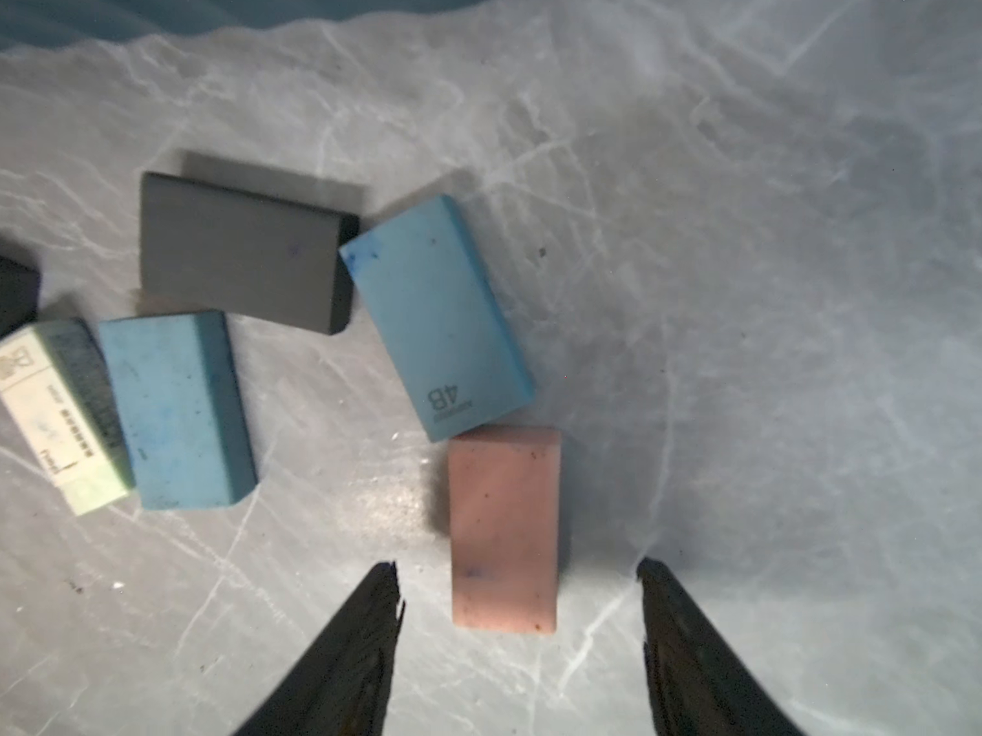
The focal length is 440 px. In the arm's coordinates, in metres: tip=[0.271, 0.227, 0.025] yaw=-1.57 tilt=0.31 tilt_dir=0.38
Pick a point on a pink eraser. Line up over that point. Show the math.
Pink eraser: at (503, 531)
Spot straight below the gripper: (524, 574)
Offset right in the picture ≈ -0.005 m
Offset up in the picture ≈ 0.010 m
Picture right, in the arm's axes = (cos(yaw), sin(yaw)) = (cos(-1.57), sin(-1.57)) = (0.001, -1.000)
Picture up, in the arm's axes = (-sin(yaw), cos(yaw)) = (1.000, 0.001)
Move = offset right × picture right + offset up × picture up = -0.005 × (0.001, -1.000) + 0.010 × (1.000, 0.001) = (0.010, 0.005) m
Target = tip + move = (0.271, 0.227) + (0.010, 0.005) = (0.281, 0.232) m
Distance to move = √(0.010² + 0.005²) = 0.011 m
Lined up before the move (within 0.02 m)? 0.011 < 0.02, so yes
